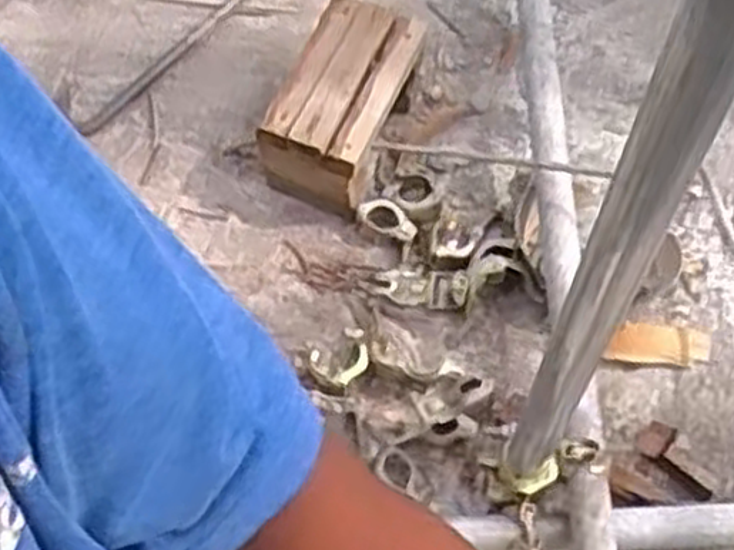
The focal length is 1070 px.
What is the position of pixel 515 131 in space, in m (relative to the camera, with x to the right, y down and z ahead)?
(0.231, -0.223, 1.656)

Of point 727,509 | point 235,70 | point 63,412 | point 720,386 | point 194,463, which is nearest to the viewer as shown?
point 63,412

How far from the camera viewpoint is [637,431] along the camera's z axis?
4.498 ft

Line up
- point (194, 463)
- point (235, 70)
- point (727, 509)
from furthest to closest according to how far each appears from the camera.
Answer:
1. point (235, 70)
2. point (727, 509)
3. point (194, 463)

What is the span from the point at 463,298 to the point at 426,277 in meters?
0.064

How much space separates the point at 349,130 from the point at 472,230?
0.240 m

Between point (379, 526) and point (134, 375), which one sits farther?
point (379, 526)

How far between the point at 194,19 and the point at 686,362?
95.3 centimetres

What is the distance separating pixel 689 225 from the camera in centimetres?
153.2

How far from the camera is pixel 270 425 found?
0.310 metres

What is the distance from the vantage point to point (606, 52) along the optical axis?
170.6 cm

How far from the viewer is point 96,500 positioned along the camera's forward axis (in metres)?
0.289

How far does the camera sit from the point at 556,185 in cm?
139.0

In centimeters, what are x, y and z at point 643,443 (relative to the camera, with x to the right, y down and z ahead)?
(34.7, 21.1, 135.7)

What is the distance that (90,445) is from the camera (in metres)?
0.276

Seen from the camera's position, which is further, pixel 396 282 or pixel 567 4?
pixel 567 4

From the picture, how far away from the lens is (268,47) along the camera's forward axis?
1.708 metres

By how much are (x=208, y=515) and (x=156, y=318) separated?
0.202ft

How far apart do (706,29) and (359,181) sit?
99.3cm

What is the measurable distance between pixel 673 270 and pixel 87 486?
131.0 centimetres

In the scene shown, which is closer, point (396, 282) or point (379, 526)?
point (379, 526)

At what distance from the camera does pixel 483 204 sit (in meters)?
1.563

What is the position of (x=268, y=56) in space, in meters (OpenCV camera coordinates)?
(-0.159, -0.353, 1.700)
